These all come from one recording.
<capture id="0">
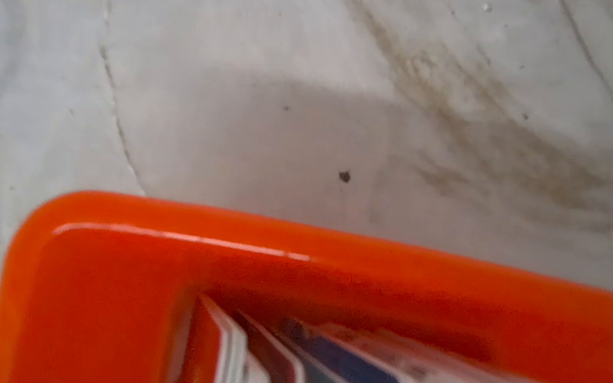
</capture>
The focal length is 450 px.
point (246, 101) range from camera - 4 inches
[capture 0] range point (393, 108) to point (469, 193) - 1 inch
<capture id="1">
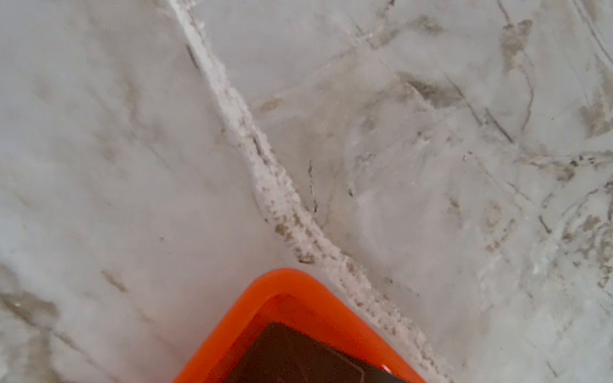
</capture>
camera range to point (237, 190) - 5 inches
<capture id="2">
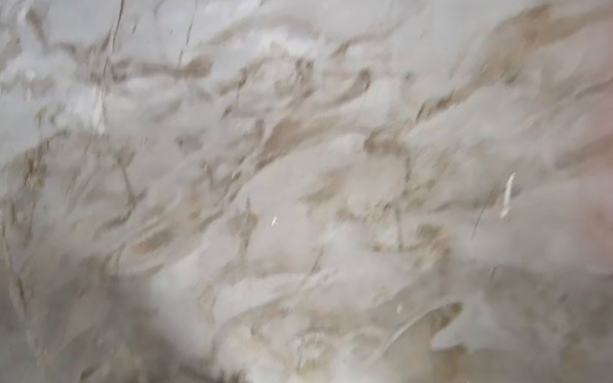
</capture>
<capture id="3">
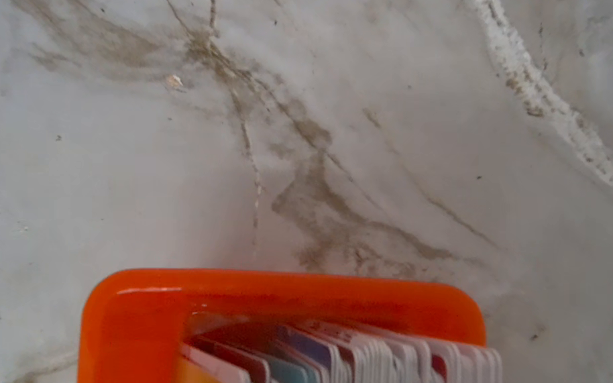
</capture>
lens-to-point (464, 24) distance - 6 inches
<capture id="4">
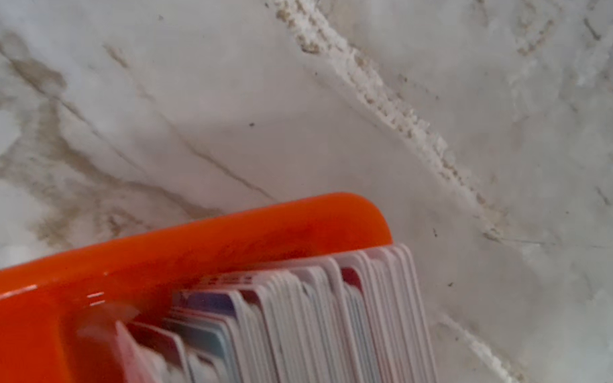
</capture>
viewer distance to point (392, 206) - 6 inches
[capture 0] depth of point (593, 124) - 4 inches
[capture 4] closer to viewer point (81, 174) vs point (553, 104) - point (81, 174)
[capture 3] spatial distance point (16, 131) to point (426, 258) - 6 inches
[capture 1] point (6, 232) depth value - 5 inches
